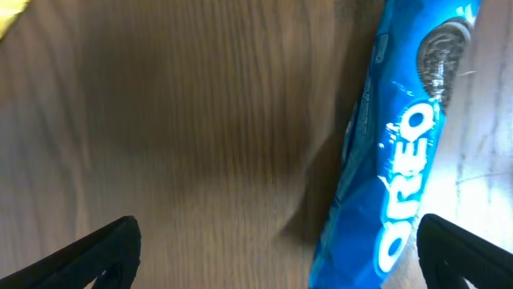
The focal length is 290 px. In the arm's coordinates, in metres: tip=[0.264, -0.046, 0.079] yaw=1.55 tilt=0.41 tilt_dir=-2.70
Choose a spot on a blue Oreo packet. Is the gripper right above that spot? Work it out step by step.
Blue Oreo packet: pixel (405, 153)
Going straight down, the gripper lands at: (302, 179)
Error right in the picture ≈ 0.053 m
Error up in the picture ≈ 0.024 m
Picture right, in the arm's axes = (cos(yaw), sin(yaw)) = (cos(1.55), sin(1.55)) = (0.021, 1.000)
Picture up, in the arm's axes = (-sin(yaw), cos(yaw)) = (-1.000, 0.021)
Move = error right * picture right + error up * picture up = 0.053 * (0.021, 1.000) + 0.024 * (-1.000, 0.021) = (-0.023, 0.054) m
Goal = tip + move = (0.264, -0.046) + (-0.023, 0.054) = (0.241, 0.008) m
Length of the move = sqrt((-0.023)^2 + 0.054^2) = 0.059 m
Lined up (within 0.02 m)? 0.059 >= 0.02, so no
